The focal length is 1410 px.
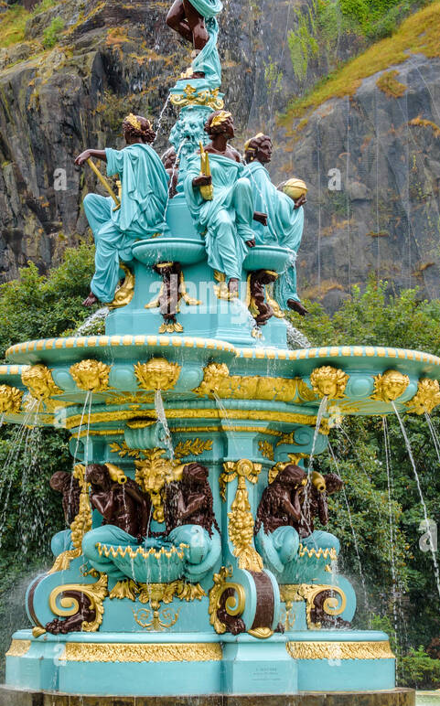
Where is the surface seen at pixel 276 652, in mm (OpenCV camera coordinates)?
(449, 2377, 11207)

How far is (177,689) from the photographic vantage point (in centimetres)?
1081

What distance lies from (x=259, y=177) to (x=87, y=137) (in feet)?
166

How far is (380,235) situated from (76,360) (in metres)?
46.8

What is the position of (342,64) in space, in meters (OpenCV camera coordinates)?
(5.64, -13.29, 64.87)

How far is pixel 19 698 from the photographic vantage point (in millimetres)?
11132

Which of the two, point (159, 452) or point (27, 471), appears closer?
point (159, 452)

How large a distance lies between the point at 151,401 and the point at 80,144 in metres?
52.3

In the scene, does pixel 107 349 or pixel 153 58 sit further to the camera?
pixel 153 58

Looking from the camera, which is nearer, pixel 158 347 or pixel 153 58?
pixel 158 347

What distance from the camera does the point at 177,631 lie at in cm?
1143

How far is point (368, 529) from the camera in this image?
26.7m

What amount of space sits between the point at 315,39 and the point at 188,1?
53.2 meters

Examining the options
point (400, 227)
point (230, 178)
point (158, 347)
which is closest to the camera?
point (158, 347)

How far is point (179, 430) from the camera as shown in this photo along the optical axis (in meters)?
11.9

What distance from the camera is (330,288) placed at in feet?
180

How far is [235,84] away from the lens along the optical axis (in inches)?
2464

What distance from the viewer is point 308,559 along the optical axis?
12403 mm

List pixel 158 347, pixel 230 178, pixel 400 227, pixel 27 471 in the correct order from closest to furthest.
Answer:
1. pixel 158 347
2. pixel 230 178
3. pixel 27 471
4. pixel 400 227

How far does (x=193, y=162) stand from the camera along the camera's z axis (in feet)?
42.3

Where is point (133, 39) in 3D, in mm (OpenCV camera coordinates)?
(-3936, -14189, 63651)

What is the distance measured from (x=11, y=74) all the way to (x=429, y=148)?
66.7ft

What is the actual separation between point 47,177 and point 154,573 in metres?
53.6
